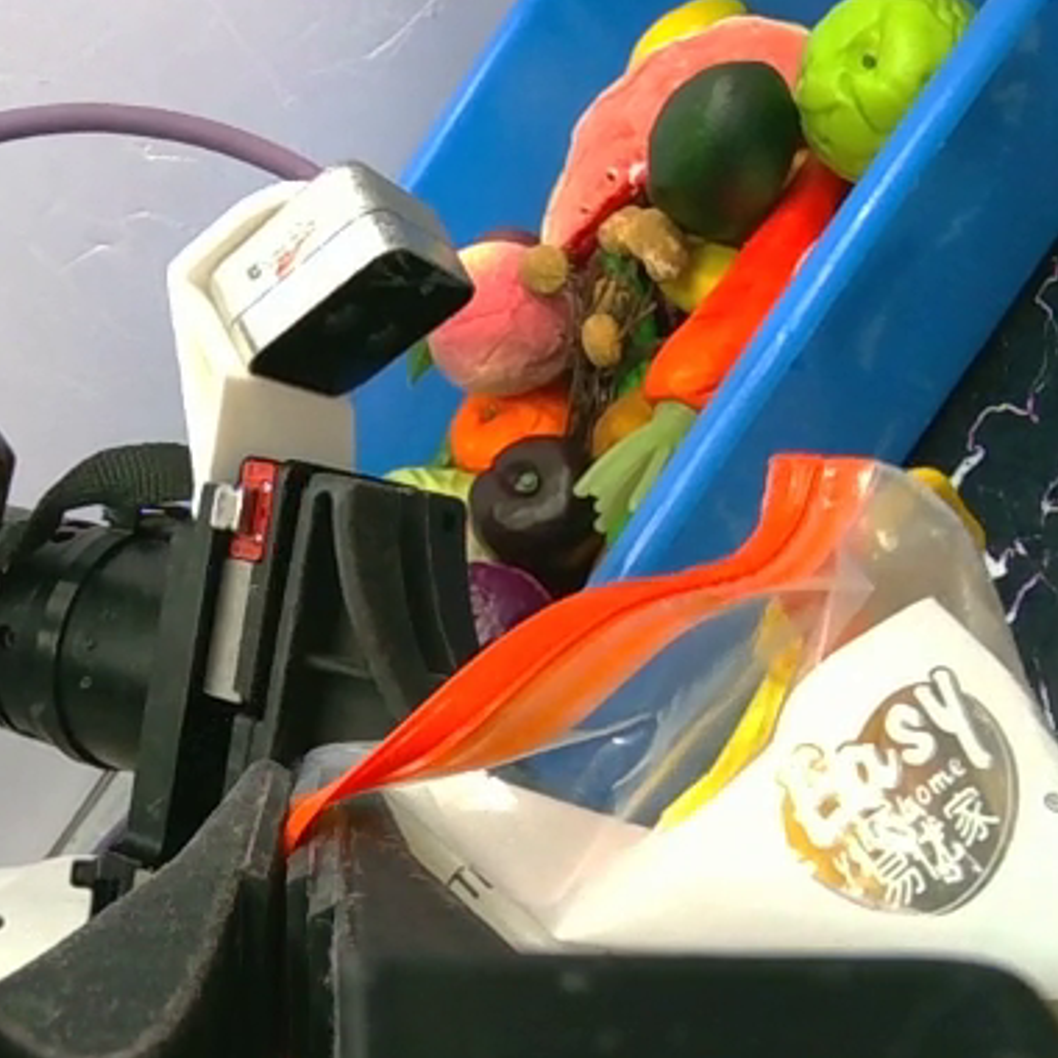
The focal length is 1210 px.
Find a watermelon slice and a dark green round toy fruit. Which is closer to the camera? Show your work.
Watermelon slice: pixel (602, 174), depth ≈ 55.4 cm
Dark green round toy fruit: pixel (728, 137), depth ≈ 44.3 cm
Compare the depths: 44.3 < 55.4
Closer to the camera: dark green round toy fruit
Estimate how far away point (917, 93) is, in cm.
40.2
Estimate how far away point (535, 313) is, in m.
0.54
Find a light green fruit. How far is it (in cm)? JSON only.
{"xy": [881, 40], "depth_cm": 40.6}
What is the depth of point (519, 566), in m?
0.53
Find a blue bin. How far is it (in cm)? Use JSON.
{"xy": [973, 187], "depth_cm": 42.1}
